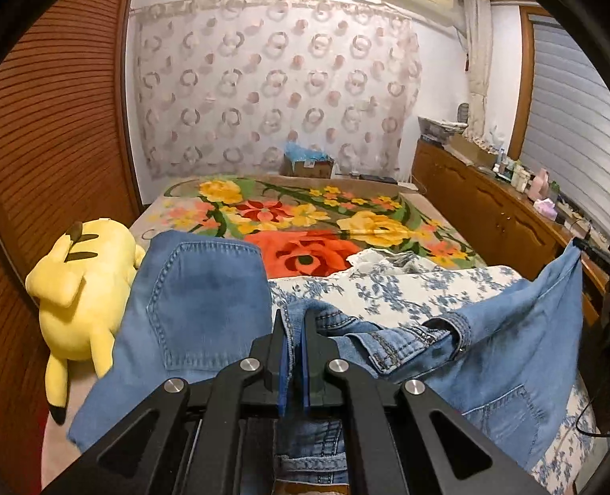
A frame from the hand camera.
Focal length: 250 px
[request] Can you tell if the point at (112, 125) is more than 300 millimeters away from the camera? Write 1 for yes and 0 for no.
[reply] 1
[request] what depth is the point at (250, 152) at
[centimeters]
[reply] 178.7 centimeters
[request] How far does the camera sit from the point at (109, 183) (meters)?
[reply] 0.695 meters
